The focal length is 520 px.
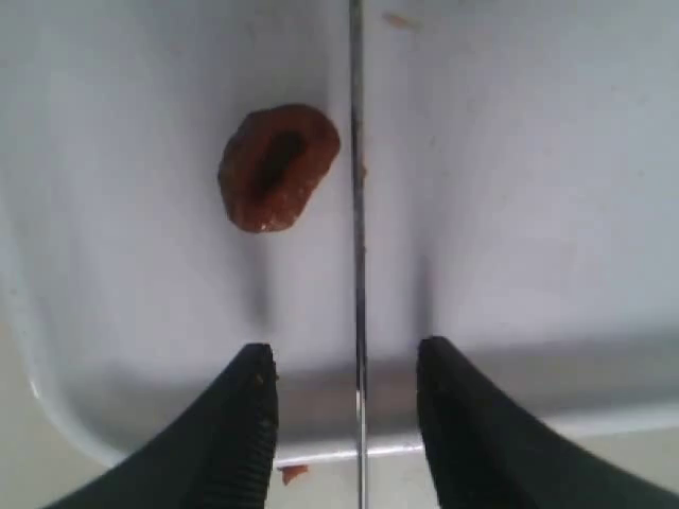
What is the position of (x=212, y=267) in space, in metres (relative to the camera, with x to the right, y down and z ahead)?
(-0.030, 0.008, 0.127)

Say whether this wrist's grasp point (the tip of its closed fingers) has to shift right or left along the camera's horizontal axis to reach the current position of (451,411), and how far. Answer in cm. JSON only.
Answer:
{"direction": "right", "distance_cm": 1.8}

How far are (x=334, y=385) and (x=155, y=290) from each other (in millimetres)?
50

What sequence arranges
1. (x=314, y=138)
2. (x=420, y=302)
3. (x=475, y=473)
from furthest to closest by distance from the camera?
(x=420, y=302)
(x=314, y=138)
(x=475, y=473)

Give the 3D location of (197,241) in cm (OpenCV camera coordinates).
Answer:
(-3.4, 0.2, 12.6)

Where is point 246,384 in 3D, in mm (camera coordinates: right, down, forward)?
(-17, 28, 96)

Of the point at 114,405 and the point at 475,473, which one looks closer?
the point at 475,473

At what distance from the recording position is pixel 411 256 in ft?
0.41

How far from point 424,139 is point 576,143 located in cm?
3.3

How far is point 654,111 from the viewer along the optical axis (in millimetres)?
114

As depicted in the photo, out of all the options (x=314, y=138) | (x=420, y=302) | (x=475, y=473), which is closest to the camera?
(x=475, y=473)

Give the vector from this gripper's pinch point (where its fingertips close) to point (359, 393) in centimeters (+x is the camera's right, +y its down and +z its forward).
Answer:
(0.4, 0.6, 1.0)

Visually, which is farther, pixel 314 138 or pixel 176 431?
pixel 314 138

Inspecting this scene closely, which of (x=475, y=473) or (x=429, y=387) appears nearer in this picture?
(x=475, y=473)

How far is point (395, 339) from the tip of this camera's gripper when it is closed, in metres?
0.02

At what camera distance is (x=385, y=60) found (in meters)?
0.12

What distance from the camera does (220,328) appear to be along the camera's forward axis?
131 millimetres

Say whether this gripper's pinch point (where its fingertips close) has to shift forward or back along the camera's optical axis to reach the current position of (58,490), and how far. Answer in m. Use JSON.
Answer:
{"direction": "forward", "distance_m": 0.024}

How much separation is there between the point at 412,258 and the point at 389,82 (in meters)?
0.04

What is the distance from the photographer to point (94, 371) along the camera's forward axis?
0.13 m

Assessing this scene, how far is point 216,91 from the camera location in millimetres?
118

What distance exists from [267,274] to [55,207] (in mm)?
53

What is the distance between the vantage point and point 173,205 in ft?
0.41

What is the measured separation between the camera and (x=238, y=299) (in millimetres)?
129

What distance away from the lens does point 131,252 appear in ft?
0.42

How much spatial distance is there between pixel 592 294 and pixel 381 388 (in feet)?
0.18

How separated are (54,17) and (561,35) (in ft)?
0.36
